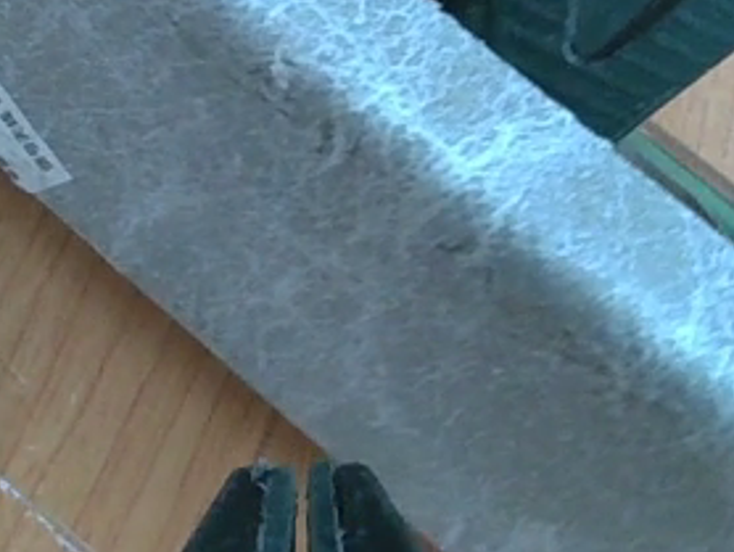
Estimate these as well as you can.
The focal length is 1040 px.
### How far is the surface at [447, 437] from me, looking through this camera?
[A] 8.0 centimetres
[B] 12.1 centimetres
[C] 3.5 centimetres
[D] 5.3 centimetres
[B]

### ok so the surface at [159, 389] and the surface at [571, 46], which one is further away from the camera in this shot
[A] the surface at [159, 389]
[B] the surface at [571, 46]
[A]

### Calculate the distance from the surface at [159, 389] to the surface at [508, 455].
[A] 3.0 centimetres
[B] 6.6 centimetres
[B]

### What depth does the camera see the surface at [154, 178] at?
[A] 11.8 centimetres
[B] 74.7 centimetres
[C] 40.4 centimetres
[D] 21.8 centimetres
[A]

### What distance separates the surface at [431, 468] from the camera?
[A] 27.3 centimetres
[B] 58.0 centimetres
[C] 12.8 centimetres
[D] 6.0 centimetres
[C]

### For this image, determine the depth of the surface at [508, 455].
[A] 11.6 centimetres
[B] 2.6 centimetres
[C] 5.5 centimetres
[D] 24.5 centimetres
[A]

